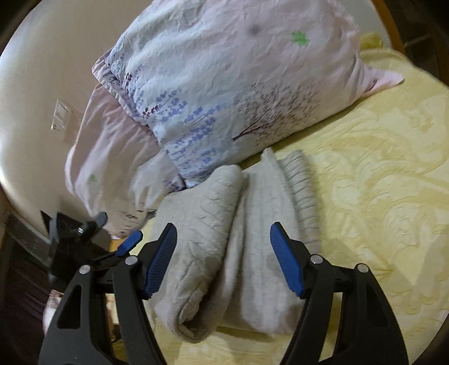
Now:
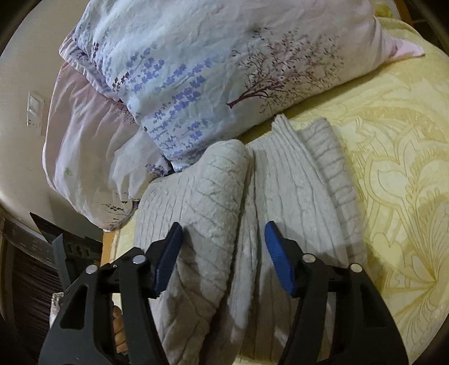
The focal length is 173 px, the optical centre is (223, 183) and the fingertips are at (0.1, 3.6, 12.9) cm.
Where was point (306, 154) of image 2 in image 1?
[281, 176]
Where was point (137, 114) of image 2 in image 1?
[161, 139]
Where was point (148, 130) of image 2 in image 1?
[169, 152]
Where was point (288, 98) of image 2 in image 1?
[276, 135]
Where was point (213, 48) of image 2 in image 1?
[222, 97]
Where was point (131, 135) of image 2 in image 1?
[153, 155]
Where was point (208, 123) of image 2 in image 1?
[216, 152]
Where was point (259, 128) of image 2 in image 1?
[254, 157]
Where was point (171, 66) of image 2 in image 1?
[191, 107]
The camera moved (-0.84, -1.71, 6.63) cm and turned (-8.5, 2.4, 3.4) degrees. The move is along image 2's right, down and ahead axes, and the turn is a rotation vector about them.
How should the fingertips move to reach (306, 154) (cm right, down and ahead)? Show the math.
In image 1: (281, 176)
Lens distortion: too large to triangulate
Depth by eye ≈ 12.8 cm
Right of the camera ≈ 6.8 cm
Down from the camera ≈ -2.3 cm
From the fingertips = (right, down, depth) − fingertips = (6.8, -2.3, 12.8) − (0.1, 3.6, 12.9) = (6.7, -5.9, -0.1) cm
Between the fingers? no
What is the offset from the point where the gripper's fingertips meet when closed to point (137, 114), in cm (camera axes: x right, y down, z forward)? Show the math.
In image 1: (161, 139)
Lens distortion: too large to triangulate
Depth by eye ≈ 20.5 cm
Right of the camera ≈ -12.1 cm
Down from the camera ≈ -9.6 cm
From the fingertips = (right, down, depth) − fingertips = (-12.1, -9.6, 20.5) − (0.1, 3.6, 12.9) = (-12.2, -13.2, 7.6) cm
Between the fingers? no
